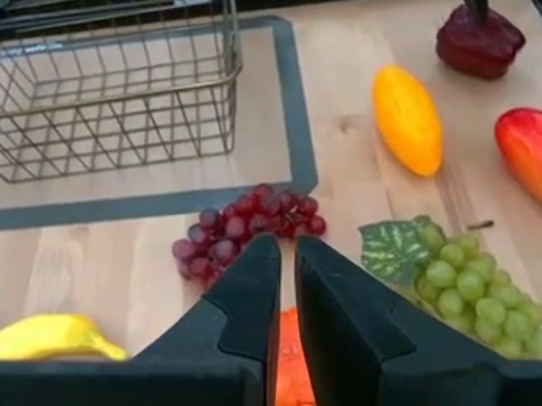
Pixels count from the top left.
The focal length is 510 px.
<question>What's the distance from my viewpoint to the dark red fruit?</question>
<answer>51.6 cm</answer>
<question>Width of the dark red fruit please.</question>
<answer>7.6 cm</answer>
